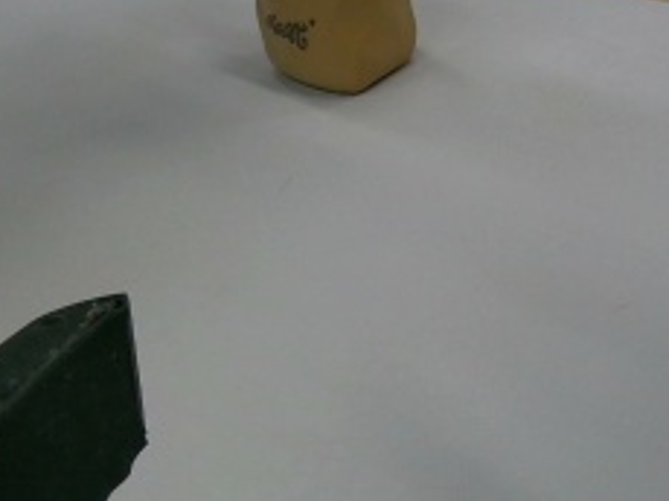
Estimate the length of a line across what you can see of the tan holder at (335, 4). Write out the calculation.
True size ≈ 7.7 cm
Opposite edges: (257, 10), (411, 10)
Size in pixels = 411 − 257 = 154 px
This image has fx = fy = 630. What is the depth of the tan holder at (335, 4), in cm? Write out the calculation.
Depth = focal length × true size ÷ size in pixels = 630 × 7.7 ÷ 154 = 31.5 cm
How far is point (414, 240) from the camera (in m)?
0.239
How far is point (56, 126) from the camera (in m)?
0.339
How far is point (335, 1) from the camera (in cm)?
29.2
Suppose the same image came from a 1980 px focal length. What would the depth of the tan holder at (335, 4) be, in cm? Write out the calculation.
Depth = focal length × true size ÷ size in pixels = 1980 × 7.7 ÷ 154 = 99.0 cm
